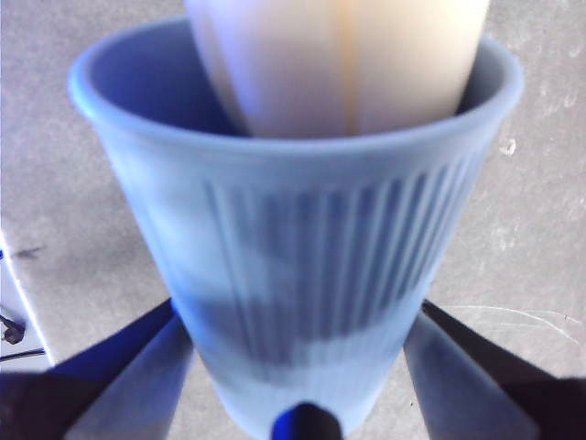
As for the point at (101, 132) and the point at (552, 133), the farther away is the point at (552, 133).
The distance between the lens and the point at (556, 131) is 31 cm.
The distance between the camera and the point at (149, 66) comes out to 10 cm.
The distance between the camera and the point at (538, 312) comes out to 45 cm.
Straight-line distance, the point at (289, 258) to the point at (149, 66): 6 cm.
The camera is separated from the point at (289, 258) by 7 cm.
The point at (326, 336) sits 9 cm from the camera.
